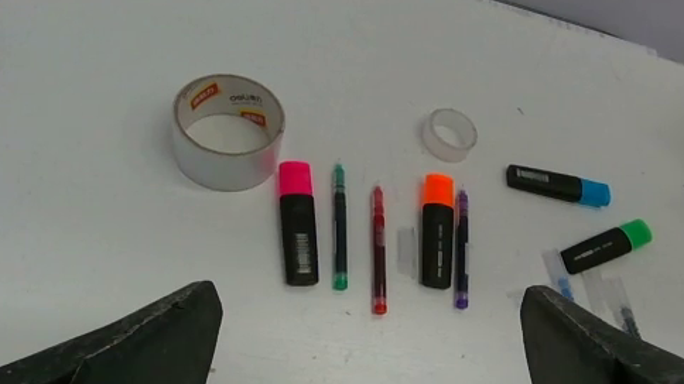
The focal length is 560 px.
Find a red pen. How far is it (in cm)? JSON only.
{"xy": [378, 225], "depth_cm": 45.6}
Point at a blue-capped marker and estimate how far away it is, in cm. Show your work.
Location: (554, 185)
Endpoints: (506, 175), (609, 196)
Size in pixels = √((609 - 506)² + (196 - 175)²) = 105 px
Real size ≈ 10.6 cm
Depth = focal length · real size / size in pixels = 560 · 10.6 / 105 = 56.5 cm
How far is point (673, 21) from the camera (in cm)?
73.4
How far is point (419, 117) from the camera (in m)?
0.541
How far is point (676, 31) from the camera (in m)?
0.746
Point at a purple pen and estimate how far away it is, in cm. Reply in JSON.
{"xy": [462, 196], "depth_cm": 49.9}
